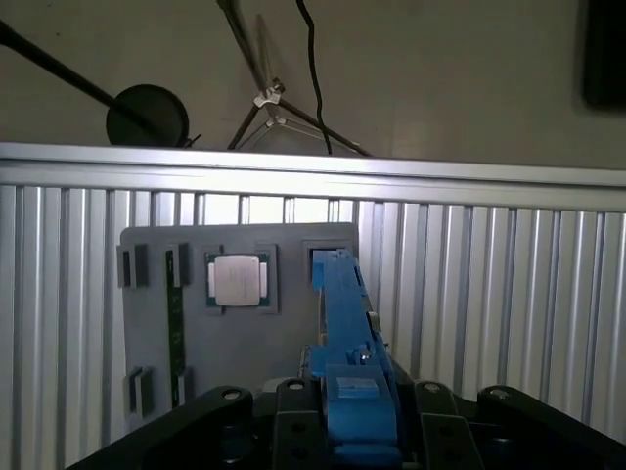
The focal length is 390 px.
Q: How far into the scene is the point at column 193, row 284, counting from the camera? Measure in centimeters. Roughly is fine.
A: 33 cm
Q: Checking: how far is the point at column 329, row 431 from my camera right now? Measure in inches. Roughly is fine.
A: 4 in
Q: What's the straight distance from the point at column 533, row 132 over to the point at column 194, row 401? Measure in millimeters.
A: 1274 mm
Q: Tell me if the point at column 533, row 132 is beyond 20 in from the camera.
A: yes
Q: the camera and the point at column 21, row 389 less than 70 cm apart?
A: yes
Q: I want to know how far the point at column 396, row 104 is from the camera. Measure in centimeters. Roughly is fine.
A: 111 cm
